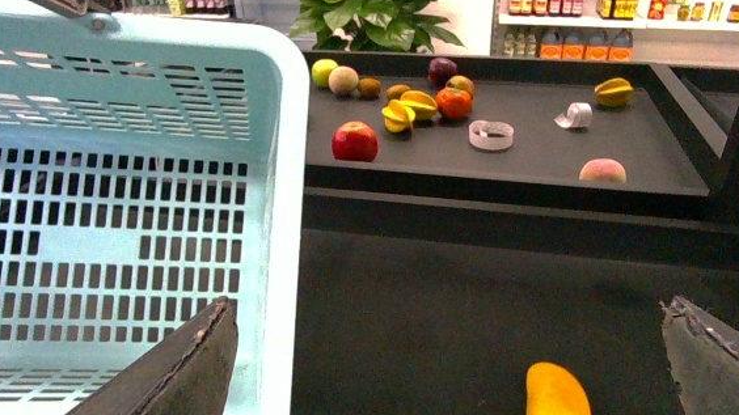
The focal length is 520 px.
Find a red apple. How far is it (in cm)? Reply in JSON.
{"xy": [357, 142], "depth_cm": 104.4}
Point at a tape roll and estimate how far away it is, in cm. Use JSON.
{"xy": [493, 136], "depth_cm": 114.9}
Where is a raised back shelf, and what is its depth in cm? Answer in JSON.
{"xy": [526, 151], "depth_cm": 112.1}
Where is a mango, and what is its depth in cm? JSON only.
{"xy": [558, 413], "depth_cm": 51.4}
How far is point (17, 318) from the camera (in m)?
0.441
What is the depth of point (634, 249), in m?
0.779
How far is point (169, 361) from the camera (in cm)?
7.8
